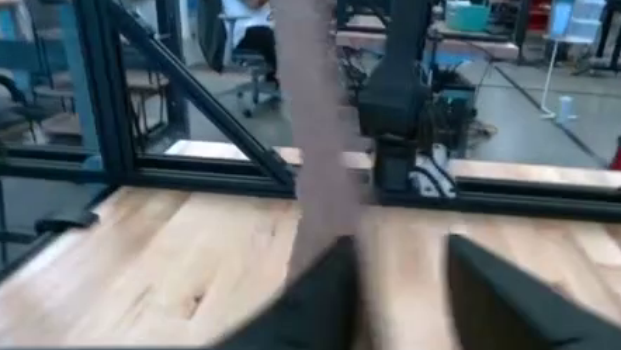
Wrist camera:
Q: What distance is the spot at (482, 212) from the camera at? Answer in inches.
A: 22.3 inches
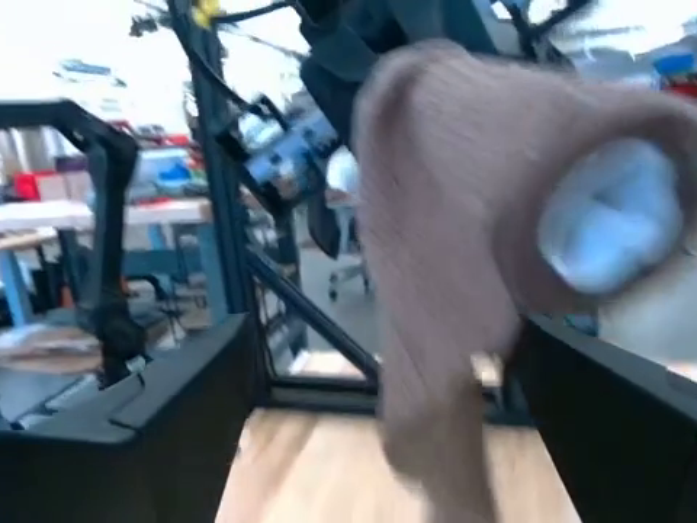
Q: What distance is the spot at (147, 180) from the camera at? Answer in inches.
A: 64.0 inches
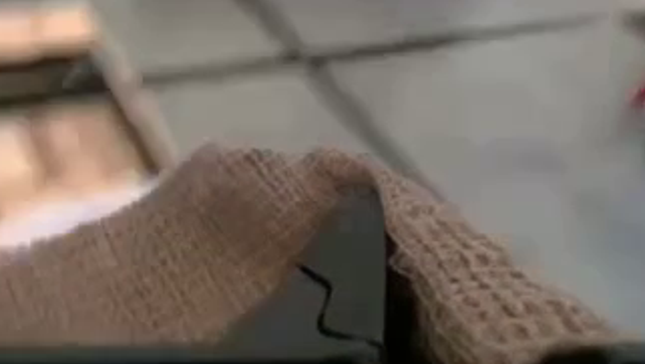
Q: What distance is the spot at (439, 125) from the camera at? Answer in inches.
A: 89.1 inches
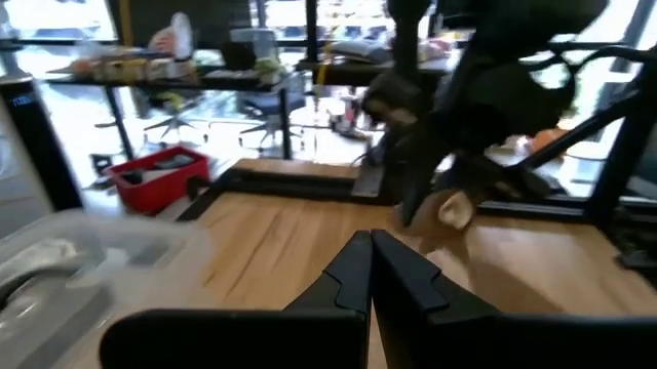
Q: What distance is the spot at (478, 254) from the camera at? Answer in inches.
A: 20.8 inches
